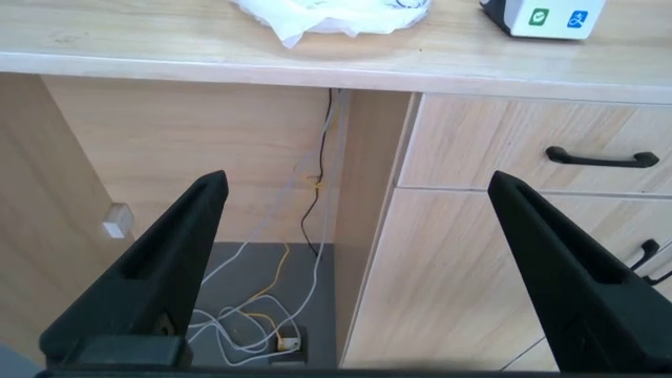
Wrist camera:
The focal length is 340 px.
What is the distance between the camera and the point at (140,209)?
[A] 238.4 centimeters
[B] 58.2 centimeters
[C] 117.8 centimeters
C
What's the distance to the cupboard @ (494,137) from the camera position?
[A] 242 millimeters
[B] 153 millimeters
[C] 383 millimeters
C
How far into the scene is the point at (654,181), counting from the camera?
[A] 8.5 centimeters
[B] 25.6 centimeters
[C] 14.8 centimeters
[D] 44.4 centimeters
D
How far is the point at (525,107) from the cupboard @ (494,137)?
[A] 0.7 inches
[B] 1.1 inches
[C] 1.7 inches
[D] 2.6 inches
C
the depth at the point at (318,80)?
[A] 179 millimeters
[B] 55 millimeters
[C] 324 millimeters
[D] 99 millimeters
C
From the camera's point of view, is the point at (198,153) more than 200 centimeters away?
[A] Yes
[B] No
B
